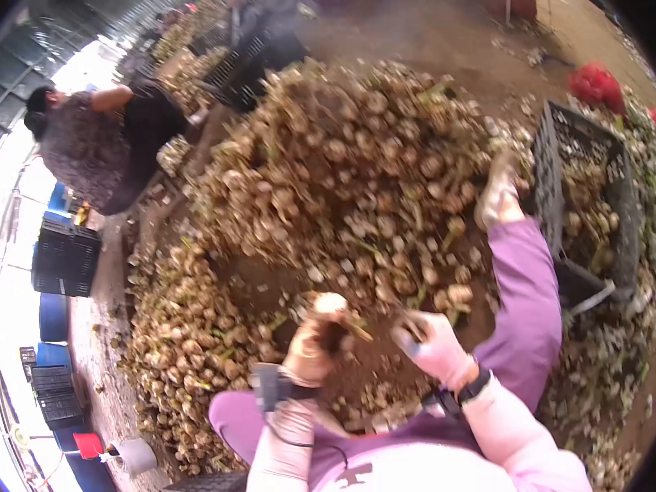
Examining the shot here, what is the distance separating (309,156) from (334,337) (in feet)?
1.39

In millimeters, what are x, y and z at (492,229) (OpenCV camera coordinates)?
(375, -41, 483)

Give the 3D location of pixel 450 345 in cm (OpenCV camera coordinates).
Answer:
(16.0, 12.6, 28.0)

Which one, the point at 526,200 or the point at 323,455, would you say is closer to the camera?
the point at 323,455

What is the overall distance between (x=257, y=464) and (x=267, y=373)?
0.529 ft

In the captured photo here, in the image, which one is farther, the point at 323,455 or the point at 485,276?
the point at 485,276

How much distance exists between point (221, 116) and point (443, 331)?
1.25 metres

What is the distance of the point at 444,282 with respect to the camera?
0.58m

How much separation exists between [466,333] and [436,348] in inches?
14.03

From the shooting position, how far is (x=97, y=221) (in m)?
1.17

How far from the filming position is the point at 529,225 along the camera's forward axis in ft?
1.35

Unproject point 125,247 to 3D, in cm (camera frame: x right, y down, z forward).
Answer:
(-114.4, -0.6, 109.1)

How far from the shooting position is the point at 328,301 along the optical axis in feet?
1.11

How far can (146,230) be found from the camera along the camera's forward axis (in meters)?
1.06

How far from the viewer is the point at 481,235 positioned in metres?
0.58

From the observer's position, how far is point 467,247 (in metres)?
0.59

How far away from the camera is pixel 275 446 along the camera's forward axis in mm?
277

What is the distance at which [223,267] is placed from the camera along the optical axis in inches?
33.19

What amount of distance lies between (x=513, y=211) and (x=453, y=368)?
40.1 cm

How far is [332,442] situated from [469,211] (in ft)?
2.03
